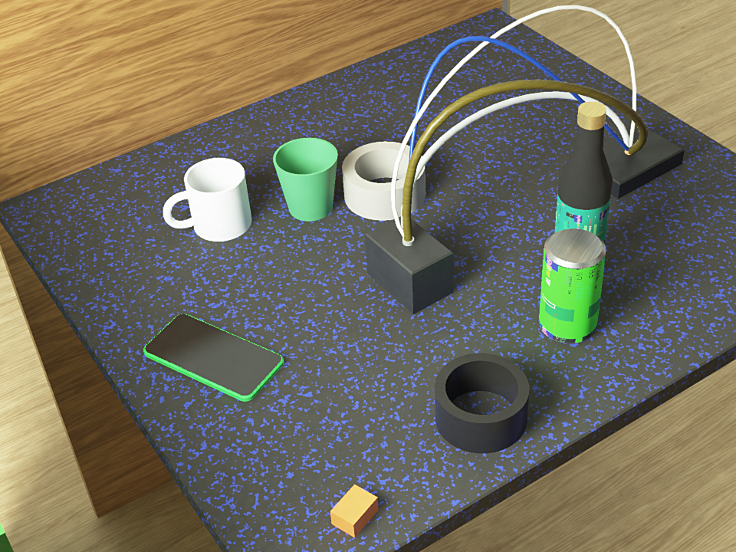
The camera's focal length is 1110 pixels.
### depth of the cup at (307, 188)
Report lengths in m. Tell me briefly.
About 1.41 m from the camera.

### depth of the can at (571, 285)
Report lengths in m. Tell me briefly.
About 1.20 m from the camera.

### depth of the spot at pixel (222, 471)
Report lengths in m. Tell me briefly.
About 1.16 m from the camera.

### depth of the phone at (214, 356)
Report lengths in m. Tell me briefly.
About 1.27 m from the camera.

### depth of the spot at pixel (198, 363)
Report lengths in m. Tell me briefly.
About 1.26 m from the camera.

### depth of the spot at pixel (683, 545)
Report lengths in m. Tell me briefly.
About 1.88 m from the camera.

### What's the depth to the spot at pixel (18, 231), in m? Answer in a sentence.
That's 1.47 m.

